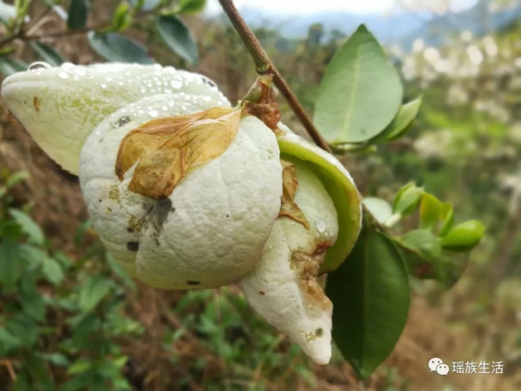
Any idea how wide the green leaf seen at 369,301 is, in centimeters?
2.9 cm

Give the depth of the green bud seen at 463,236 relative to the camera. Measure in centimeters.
28.4 cm

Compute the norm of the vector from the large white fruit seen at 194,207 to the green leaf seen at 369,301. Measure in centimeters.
9.8 cm

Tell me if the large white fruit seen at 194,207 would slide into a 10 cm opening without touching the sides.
yes

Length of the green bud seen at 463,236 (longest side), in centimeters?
1.8 cm

